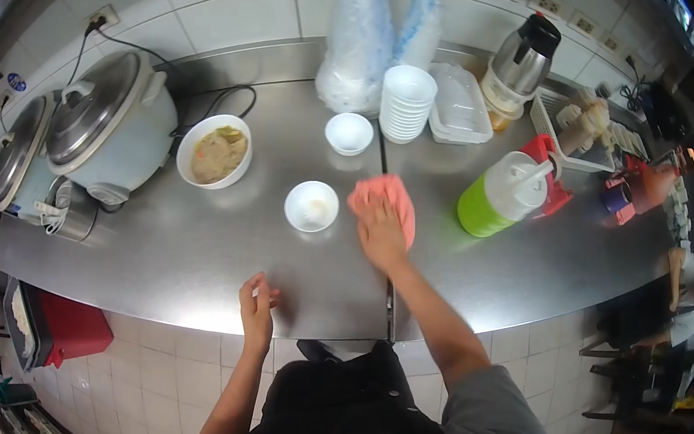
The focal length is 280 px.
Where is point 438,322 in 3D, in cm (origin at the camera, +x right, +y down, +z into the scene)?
(15.5, 17.3, 41.6)

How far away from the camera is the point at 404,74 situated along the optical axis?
1.623 ft

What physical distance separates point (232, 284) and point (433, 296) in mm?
412

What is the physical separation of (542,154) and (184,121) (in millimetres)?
971

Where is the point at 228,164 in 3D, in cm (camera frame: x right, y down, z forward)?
(-26.5, -12.0, 57.3)

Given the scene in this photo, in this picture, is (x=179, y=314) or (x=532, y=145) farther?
(x=532, y=145)

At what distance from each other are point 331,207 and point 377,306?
0.224m

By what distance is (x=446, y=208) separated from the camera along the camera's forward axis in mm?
642

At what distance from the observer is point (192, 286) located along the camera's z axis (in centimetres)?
54.0

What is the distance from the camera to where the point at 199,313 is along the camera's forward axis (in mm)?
519

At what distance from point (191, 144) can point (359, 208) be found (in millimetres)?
430

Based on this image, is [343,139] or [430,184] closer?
[343,139]

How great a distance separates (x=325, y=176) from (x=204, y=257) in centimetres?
34.8

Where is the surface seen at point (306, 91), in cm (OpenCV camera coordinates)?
(-11.1, -36.0, 72.5)

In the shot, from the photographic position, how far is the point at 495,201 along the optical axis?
0.444 m

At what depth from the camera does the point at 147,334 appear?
126.9 centimetres

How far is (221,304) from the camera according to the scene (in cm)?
52.9

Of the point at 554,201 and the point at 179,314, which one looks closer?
the point at 179,314

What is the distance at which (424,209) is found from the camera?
64.9cm

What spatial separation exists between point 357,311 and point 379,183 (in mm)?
283

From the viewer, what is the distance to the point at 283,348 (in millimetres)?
1323
